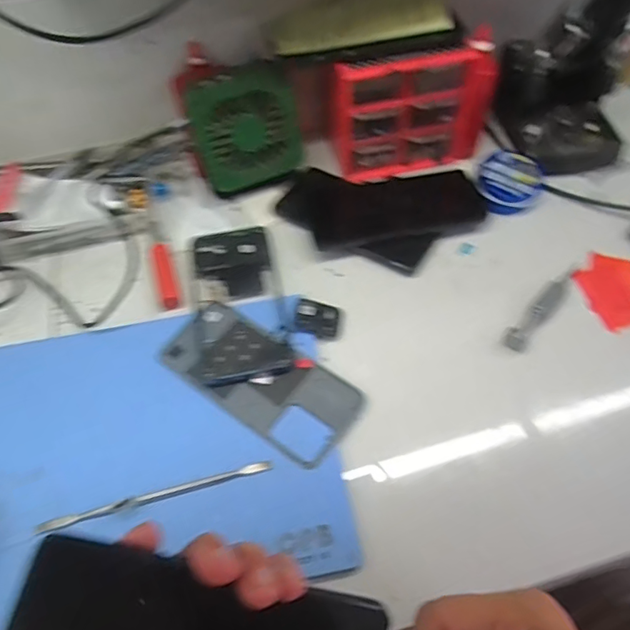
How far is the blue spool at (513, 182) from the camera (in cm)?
52.0
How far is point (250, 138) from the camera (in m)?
0.49
